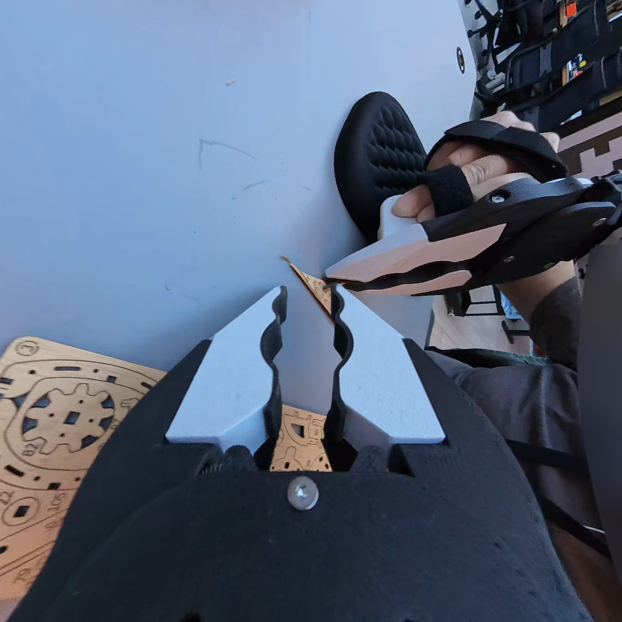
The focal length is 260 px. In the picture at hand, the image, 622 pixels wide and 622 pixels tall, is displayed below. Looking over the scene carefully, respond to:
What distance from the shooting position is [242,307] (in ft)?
0.455

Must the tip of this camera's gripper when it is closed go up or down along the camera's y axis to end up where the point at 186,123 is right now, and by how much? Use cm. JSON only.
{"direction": "up", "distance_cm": 7.3}

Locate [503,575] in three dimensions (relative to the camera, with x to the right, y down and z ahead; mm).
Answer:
(30, 41, 41)

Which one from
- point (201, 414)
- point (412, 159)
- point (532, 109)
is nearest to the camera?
point (201, 414)

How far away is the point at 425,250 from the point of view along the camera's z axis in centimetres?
14.9

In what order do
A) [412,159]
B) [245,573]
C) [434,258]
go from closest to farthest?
[245,573] < [434,258] < [412,159]

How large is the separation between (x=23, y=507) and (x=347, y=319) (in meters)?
0.122

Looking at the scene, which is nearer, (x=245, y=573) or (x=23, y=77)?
(x=245, y=573)

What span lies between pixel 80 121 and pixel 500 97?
388.3 centimetres

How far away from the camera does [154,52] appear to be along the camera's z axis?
0.373 ft

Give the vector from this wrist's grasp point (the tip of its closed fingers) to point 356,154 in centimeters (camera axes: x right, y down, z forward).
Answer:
(3.3, -9.7, 3.3)

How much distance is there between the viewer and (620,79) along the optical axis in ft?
5.317

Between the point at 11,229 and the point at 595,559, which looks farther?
the point at 595,559

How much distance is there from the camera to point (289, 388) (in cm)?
15.8

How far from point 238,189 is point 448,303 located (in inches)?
94.67

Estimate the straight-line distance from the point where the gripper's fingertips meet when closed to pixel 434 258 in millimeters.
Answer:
76

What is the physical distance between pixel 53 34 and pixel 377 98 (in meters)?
0.197

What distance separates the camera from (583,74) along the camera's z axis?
1.709m

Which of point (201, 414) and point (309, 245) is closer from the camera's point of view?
point (201, 414)

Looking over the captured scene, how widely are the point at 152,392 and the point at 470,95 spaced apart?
1.971 feet

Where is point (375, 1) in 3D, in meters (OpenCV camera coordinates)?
(0.059, -0.281, 0.237)

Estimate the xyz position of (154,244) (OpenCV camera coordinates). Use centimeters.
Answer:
(-6.7, -2.8, 11.1)

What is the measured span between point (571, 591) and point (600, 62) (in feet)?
9.428

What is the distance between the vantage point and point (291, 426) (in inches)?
6.13

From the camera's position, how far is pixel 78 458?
0.300ft

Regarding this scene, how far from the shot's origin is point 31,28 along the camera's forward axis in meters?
0.088

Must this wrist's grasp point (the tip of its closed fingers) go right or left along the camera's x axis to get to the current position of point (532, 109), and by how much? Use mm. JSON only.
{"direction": "right", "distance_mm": 1682}
